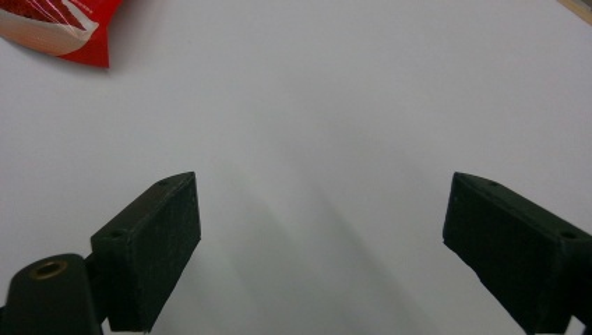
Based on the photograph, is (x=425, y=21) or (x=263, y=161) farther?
(x=425, y=21)

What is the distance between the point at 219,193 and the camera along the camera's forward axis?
0.133 meters

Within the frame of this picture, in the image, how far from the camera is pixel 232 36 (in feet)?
0.587

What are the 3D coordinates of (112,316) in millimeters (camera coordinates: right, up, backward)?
(-39, -31, -63)

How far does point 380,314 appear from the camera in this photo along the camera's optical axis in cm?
12.3

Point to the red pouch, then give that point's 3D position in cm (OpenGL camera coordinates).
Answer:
(60, 28), at (-10.5, 6.2, -13.5)

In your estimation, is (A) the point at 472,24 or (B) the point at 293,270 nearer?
(B) the point at 293,270

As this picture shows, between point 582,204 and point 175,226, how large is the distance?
22.0 cm

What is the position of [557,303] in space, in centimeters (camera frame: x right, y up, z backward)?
(5.4, -2.8, -6.3)

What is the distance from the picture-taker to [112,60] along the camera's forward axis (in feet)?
0.502

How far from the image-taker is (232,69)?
167 millimetres

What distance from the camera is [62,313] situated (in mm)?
49

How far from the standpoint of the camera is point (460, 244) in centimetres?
8.8

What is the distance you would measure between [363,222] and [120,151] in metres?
0.113

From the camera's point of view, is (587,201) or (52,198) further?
(587,201)

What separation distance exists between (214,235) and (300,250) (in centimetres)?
3.6

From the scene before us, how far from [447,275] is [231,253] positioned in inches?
3.83

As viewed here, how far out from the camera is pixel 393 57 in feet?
0.659
